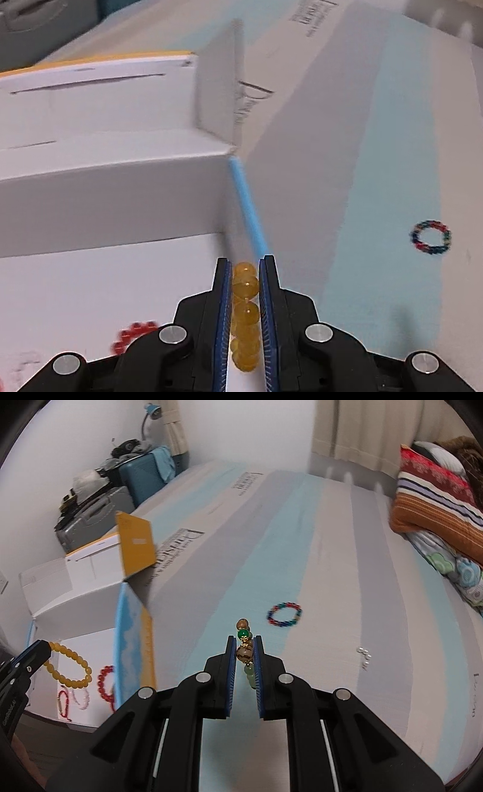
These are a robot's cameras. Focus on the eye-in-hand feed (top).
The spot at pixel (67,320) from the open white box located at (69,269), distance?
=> 59 mm
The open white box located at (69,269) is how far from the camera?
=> 334 mm
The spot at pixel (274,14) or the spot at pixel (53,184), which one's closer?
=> the spot at pixel (53,184)
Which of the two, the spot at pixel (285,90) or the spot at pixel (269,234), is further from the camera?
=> the spot at pixel (285,90)
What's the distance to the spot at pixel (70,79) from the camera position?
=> 437 mm
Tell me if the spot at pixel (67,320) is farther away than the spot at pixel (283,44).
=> nope
